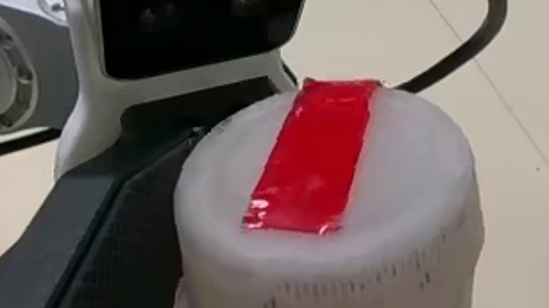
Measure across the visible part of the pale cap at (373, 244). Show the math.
Physical span ≈ 3.5 cm
Opposite edges: (183, 255), (481, 239)
Apparent span = √((481 − 183)² + (255 − 239)²) = 298 px
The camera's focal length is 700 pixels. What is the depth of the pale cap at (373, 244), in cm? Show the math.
Distance from the camera = focal length × physical span ÷ apparent span = 700 × 3.5 ÷ 298 = 8.2 cm
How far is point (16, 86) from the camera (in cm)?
20.9
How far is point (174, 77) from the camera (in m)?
0.138
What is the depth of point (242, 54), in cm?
14.1
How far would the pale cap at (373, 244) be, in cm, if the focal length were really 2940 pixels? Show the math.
Distance from the camera = focal length × physical span ÷ apparent span = 2940 × 3.5 ÷ 298 = 34.5 cm
